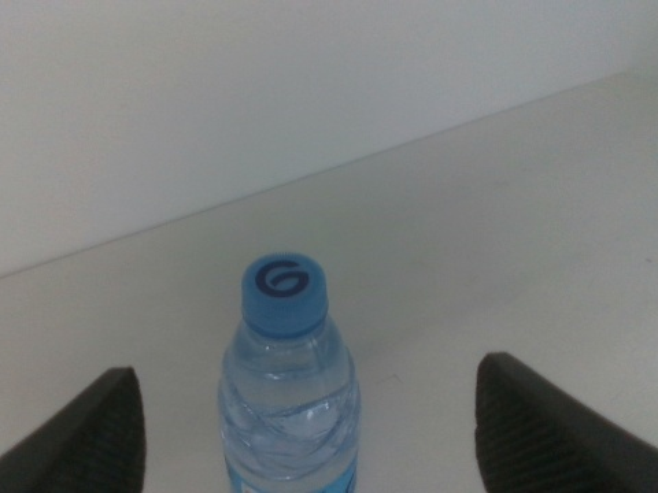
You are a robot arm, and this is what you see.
dist the surface at (x=372, y=71) to the surface at (x=458, y=381), in millimetres? A rough figure will do.
269 mm.

is there a blue cap here
Reply YES or NO.
YES.

